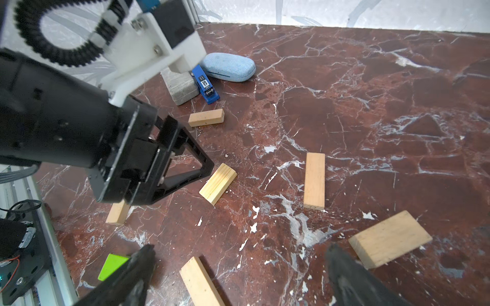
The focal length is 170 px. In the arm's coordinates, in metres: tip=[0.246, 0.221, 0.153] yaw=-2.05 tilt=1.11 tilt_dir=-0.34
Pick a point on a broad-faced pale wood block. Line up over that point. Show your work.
Broad-faced pale wood block: at (390, 238)
Going straight down, the gripper lands at: (269, 270)
Error right in the picture: about 0.129 m
Error up in the picture: about 0.021 m
Picture right, in the arm's axes = (cos(yaw), sin(yaw)) = (cos(-2.05), sin(-2.05)) = (-0.461, -0.887)
Picture up, in the arm's axes = (-sin(yaw), cos(yaw)) = (0.887, -0.461)
Move = error right * picture right + error up * picture up = 0.129 * (-0.461, -0.887) + 0.021 * (0.887, -0.461) = (-0.041, -0.124) m
Target = tip + move = (0.246, 0.221) + (-0.041, -0.124) = (0.205, 0.097) m
Distance to move = sqrt((-0.041)^2 + (-0.124)^2) = 0.131 m
Lined up to begin with (within 0.02 m)? 0.131 >= 0.02, so no
